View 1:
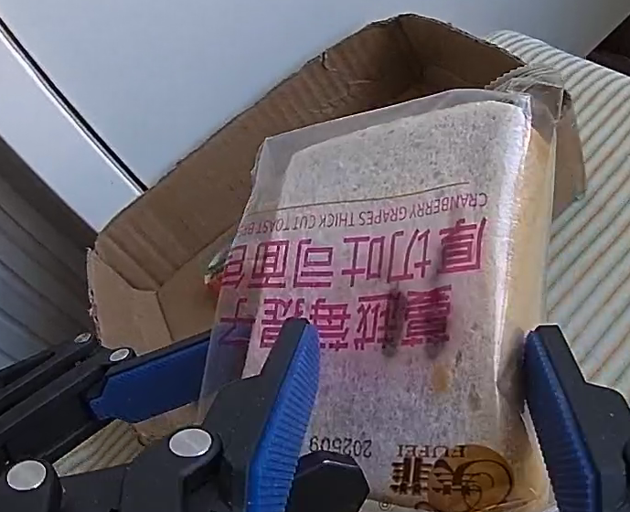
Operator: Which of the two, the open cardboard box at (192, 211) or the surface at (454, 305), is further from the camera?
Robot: The open cardboard box at (192, 211).
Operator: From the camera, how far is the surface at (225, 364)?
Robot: Approx. 14.3 centimetres.
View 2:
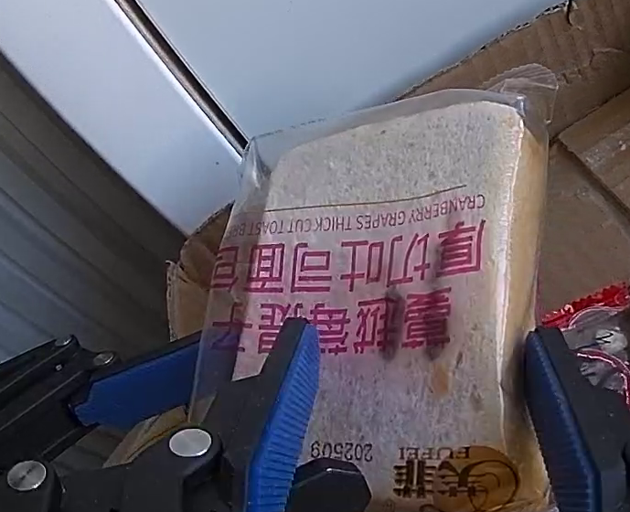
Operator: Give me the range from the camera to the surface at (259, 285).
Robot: Approx. 14.7 centimetres.
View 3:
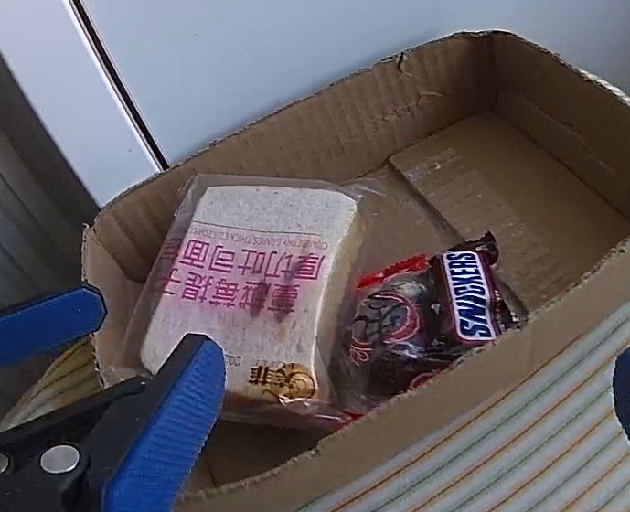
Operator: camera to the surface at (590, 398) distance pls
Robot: Approx. 21.0 centimetres.
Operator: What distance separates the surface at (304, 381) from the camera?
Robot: Approx. 20.1 centimetres.
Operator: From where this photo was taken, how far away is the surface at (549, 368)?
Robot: Approx. 22.5 centimetres.
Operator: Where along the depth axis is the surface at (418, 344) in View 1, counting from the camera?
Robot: Approx. 11.7 centimetres.
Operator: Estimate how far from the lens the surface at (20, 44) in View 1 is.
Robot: Approx. 26.7 centimetres.
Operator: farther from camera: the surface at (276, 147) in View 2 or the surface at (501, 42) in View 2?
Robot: The surface at (501, 42) in View 2.
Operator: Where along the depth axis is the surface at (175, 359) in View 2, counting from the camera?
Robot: Approx. 15.3 centimetres.
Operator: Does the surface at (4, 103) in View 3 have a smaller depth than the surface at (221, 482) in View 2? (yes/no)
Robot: No.
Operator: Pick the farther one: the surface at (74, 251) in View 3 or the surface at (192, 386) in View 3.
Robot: The surface at (74, 251) in View 3.
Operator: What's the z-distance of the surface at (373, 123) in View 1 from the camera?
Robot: Approx. 15.2 centimetres.
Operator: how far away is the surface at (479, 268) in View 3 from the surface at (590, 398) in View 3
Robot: Approx. 7.4 centimetres.
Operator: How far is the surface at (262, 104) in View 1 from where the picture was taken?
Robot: Approx. 34.4 centimetres.
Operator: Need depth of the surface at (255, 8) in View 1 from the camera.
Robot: Approx. 32.4 centimetres.
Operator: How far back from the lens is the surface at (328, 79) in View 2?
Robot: Approx. 20.6 centimetres.
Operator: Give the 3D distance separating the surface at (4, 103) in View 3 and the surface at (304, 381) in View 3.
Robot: Approx. 29.5 centimetres.
